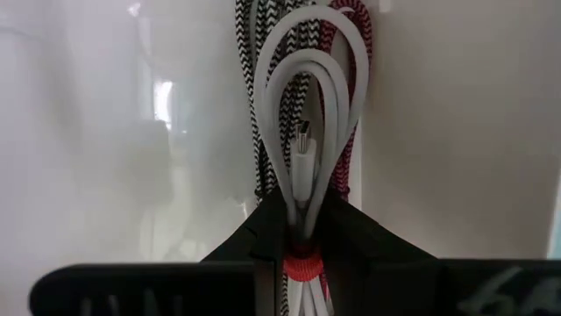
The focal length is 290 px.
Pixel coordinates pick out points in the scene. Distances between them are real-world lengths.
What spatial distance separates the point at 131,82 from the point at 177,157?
1.46 inches

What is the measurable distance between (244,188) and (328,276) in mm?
64

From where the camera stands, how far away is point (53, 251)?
0.129 m

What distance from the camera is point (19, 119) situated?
11.4cm

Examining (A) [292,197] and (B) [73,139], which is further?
(B) [73,139]

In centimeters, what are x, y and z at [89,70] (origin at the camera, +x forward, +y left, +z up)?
(11.5, 7.7, 3.5)

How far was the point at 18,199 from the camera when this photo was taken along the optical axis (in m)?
0.121

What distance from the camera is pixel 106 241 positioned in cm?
13.2

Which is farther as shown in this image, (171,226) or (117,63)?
(171,226)

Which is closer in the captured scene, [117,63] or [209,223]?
[117,63]

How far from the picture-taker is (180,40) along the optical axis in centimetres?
11.9

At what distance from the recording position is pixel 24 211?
122 millimetres

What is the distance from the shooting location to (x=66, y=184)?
0.123 m

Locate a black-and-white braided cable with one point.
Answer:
(252, 96)

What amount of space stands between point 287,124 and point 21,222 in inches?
4.92

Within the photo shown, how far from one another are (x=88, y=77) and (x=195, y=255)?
0.093m

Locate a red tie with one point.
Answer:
(303,267)

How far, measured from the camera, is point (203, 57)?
0.122m

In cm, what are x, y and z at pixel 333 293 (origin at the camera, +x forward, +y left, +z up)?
(8.4, -1.6, -4.1)

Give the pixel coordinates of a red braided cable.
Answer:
[352, 61]
